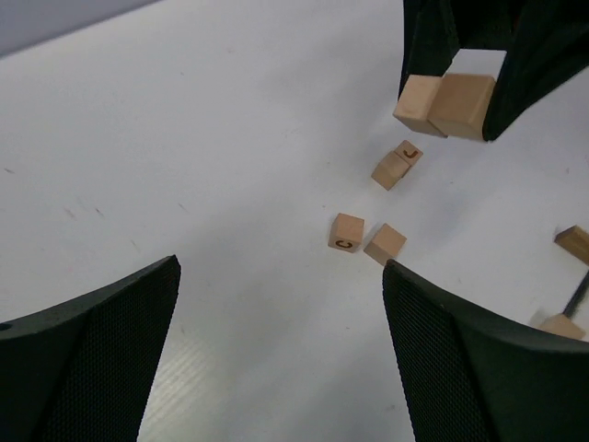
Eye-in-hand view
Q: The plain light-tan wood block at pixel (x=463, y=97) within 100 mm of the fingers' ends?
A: No.
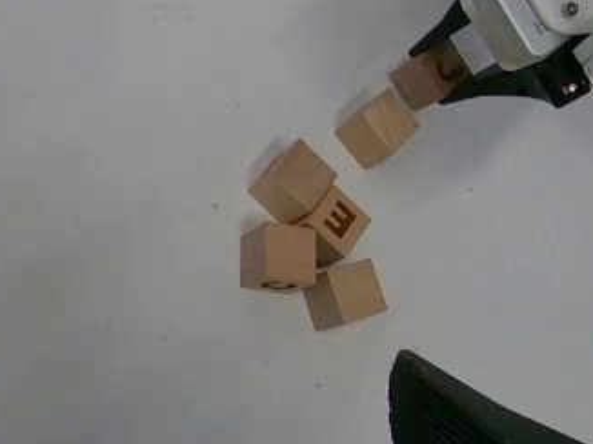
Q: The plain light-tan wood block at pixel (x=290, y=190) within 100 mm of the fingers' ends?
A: No.
